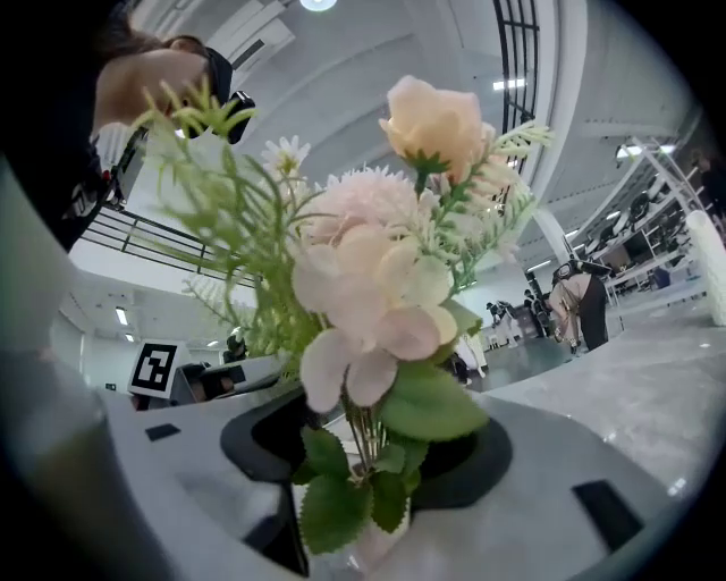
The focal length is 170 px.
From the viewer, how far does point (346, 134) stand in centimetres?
323.3

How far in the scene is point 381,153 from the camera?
3.908m

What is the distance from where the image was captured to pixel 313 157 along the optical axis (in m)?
3.566

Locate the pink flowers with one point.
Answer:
(363, 272)

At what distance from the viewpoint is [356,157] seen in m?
3.893

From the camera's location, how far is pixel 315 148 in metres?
3.363

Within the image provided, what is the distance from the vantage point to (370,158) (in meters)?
3.992

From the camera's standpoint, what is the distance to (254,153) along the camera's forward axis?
2930 millimetres
